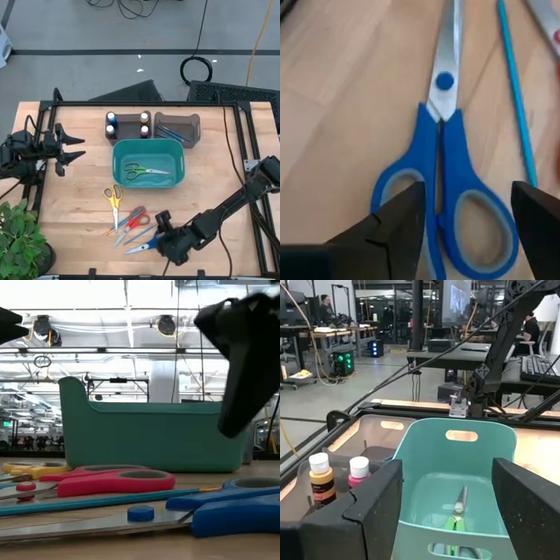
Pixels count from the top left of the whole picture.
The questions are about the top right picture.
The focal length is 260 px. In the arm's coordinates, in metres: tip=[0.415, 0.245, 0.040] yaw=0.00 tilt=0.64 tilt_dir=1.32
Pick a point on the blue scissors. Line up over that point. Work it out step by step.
Blue scissors: pixel (443, 190)
Spot straight below the gripper: (455, 194)
Gap right in the image ≈ -0.006 m
Gap up in the image ≈ 0.003 m
Image right, in the arm's axes = (cos(yaw), sin(yaw)) = (cos(0.00), sin(0.00)) = (1.000, 0.000)
Image up, in the arm's axes = (-sin(yaw), cos(yaw)) = (0.000, 1.000)
Move = gap right × image right + gap up × image up = -0.006 × (1.000, 0.000) + 0.003 × (0.000, 1.000) = (-0.006, 0.003) m
Target = tip + move = (0.415, 0.245) + (-0.006, 0.003) = (0.409, 0.248) m
Length of the move = √((-0.006)² + 0.003²) = 0.007 m
Already lined up (within 0.02 m)? 0.007 < 0.02, so yes
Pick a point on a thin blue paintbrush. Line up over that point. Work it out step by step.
Thin blue paintbrush: pixel (515, 90)
Spot straight below the gripper: (455, 194)
Gap right in the image ≈ 0.040 m
Gap up in the image ≈ 0.063 m
Image right, in the arm's axes = (cos(yaw), sin(yaw)) = (cos(0.00), sin(0.00)) = (1.000, 0.000)
Image up, in the arm's axes = (-sin(yaw), cos(yaw)) = (0.000, 1.000)
Move = gap right × image right + gap up × image up = 0.040 × (1.000, 0.000) + 0.063 × (0.000, 1.000) = (0.040, 0.063) m
Target = tip + move = (0.415, 0.245) + (0.040, 0.063) = (0.455, 0.308) m
Length of the move = √(0.040² + 0.063²) = 0.075 m
Already lined up (within 0.02 m)? 0.075 ≥ 0.02, so no
